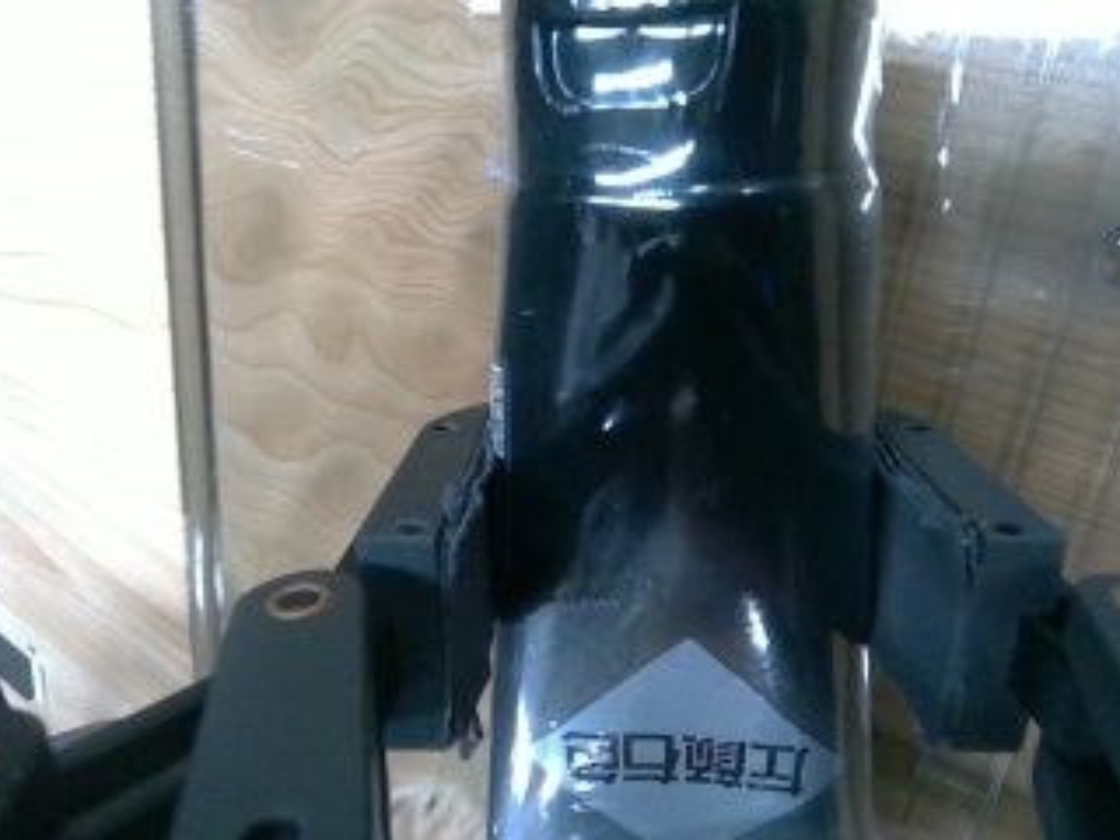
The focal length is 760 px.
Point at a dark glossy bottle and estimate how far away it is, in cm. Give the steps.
Pixel: (684, 411)
Opposite edges: (496, 415), (870, 421)
Apparent span = sqrt((870 - 496)^2 + (421 - 415)^2) = 374 px
Real span ≈ 4.0 cm
Depth = focal length * real span / apparent span = 760 * 4.0 / 374 = 8.1 cm
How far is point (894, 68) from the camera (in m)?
0.103
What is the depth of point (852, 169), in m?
0.075
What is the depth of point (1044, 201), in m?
0.098
